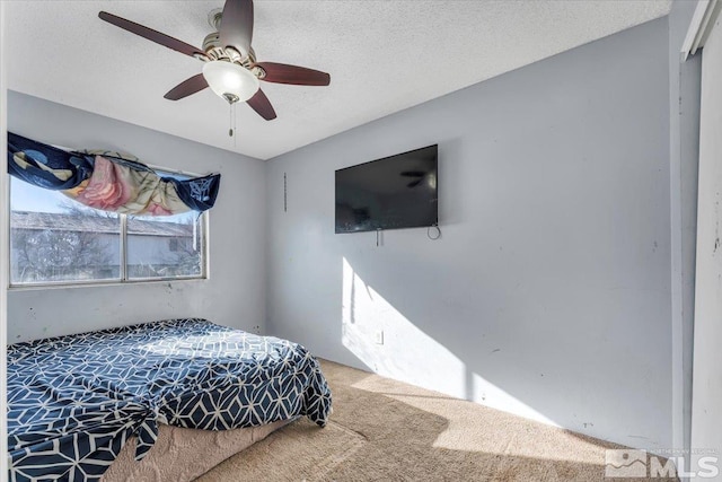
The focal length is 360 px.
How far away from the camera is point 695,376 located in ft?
5.17

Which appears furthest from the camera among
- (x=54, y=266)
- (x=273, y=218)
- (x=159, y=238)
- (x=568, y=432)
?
(x=273, y=218)

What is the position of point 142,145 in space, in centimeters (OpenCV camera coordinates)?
(-191, -84, 319)

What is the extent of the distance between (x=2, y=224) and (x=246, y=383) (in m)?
1.83

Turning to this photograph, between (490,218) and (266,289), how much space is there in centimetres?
265

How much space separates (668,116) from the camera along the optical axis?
6.14 ft

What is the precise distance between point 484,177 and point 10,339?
3.47 meters

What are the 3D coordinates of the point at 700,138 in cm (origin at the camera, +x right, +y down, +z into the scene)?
(149, -45, 160)

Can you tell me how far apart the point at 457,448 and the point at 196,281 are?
272 cm

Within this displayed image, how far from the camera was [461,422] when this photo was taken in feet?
7.49

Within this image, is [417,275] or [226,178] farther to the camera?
[226,178]

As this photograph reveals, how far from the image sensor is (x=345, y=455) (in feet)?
6.50

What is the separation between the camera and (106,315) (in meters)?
2.96

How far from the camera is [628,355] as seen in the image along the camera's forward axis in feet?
6.48

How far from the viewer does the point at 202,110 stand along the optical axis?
2.88 meters

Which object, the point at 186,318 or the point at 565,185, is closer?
the point at 565,185

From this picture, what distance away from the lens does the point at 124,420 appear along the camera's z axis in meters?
1.59

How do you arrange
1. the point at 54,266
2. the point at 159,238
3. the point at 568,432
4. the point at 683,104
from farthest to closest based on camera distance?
the point at 159,238, the point at 54,266, the point at 568,432, the point at 683,104

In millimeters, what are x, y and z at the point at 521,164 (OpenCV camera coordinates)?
(1030, -492, 2336)

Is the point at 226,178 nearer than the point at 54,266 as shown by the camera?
No

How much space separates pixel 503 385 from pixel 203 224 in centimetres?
302

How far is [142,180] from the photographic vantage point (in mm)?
3066

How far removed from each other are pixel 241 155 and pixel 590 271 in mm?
3395
